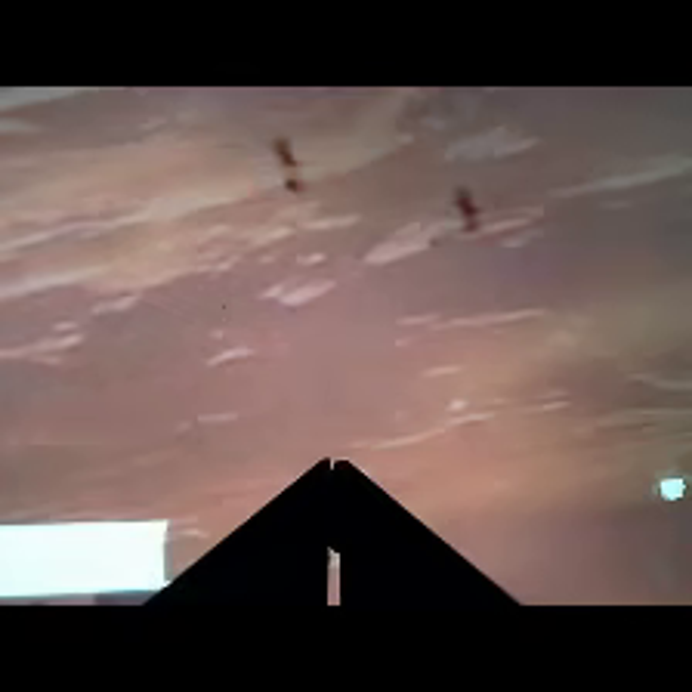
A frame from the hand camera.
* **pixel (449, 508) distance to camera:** 0.396 m
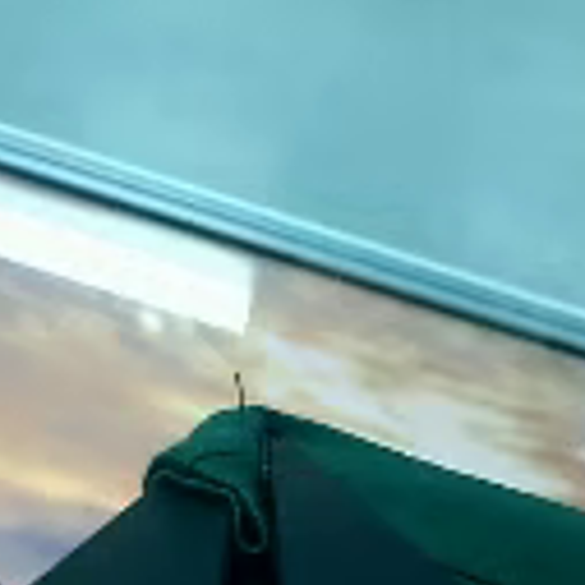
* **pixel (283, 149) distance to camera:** 1.023 m
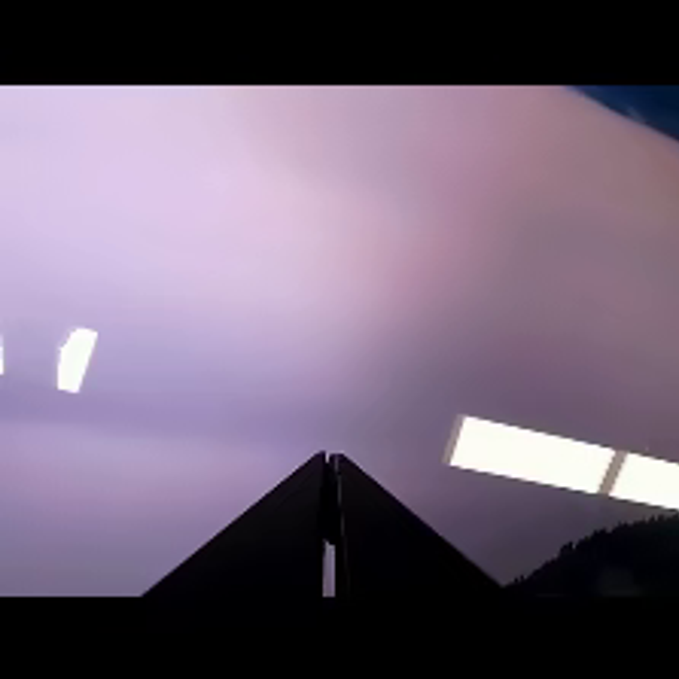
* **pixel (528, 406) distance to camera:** 0.474 m
